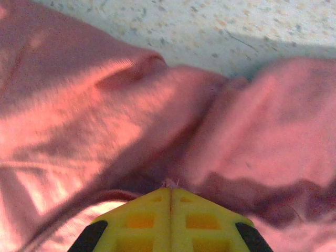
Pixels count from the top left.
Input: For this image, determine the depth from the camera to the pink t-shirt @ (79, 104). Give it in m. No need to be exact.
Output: Around 0.10 meters
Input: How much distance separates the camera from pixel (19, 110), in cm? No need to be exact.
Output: Around 9 centimeters
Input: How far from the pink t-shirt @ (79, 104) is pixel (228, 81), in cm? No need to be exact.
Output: Around 8 centimeters
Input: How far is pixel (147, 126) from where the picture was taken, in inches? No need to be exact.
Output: Around 4 inches
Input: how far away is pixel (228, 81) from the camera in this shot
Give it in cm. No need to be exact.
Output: Around 12 centimeters
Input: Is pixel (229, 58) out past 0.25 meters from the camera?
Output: No
